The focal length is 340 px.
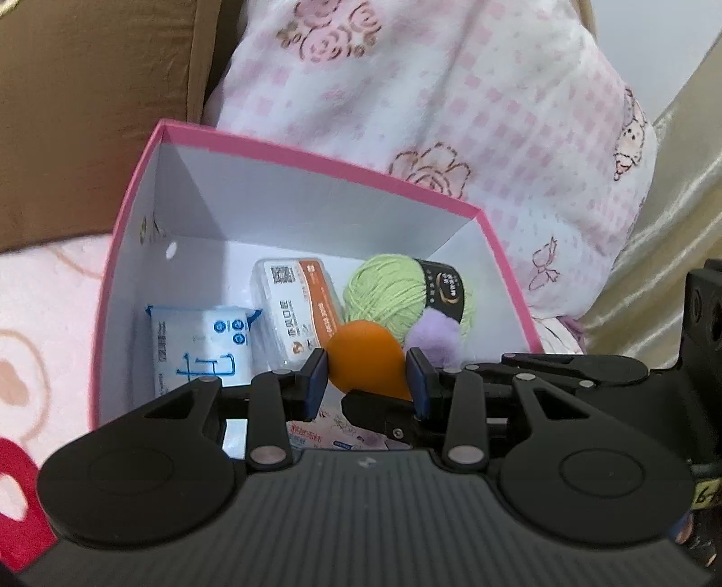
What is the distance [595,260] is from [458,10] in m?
0.413

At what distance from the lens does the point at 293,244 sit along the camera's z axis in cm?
29.6

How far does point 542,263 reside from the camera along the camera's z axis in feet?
1.269

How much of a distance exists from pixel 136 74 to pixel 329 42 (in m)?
0.136

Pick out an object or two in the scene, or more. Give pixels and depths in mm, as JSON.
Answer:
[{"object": "orange teardrop sponge", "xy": [361, 361], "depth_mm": 150}, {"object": "orange label", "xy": [319, 295], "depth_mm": 254}]

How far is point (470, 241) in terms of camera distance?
1.036 ft

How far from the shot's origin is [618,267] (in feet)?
2.282

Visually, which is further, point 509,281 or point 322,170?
point 509,281

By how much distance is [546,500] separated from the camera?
0.142 feet

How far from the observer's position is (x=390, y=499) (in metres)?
0.048

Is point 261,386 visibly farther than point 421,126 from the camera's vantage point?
No

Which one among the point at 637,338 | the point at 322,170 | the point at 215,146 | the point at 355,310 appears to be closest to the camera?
the point at 215,146

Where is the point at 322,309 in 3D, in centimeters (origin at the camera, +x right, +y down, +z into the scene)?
(-3.1, 2.3, 24.9)

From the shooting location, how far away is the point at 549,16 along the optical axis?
21.2cm

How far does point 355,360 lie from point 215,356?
10.0 cm

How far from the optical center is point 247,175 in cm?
21.9

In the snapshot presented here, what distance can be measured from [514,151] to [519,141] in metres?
0.013

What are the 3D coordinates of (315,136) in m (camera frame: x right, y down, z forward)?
(-0.039, -0.111, 0.244)
